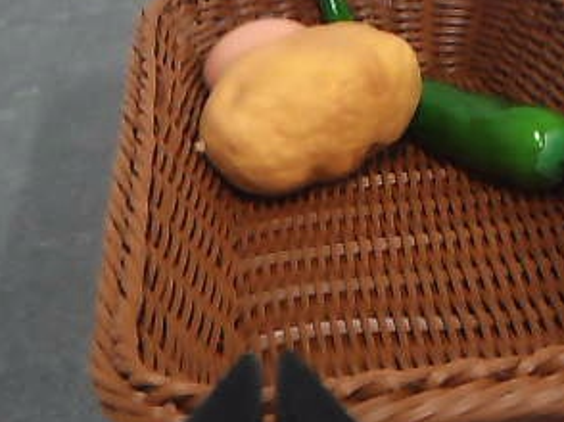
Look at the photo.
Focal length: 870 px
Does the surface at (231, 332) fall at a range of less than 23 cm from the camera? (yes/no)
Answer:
no
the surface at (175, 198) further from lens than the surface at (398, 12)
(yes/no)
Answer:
no
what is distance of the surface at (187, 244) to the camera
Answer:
29.3 cm
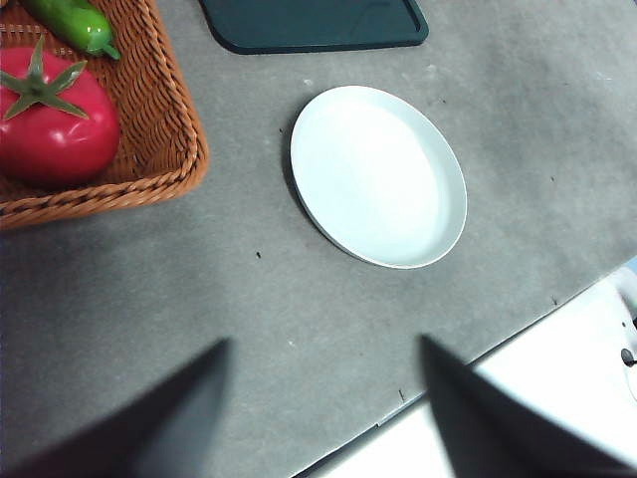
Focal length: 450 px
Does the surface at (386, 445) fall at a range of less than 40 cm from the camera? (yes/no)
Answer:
yes
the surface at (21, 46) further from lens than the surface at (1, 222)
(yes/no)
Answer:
yes
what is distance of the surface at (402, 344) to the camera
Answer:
38.0 cm
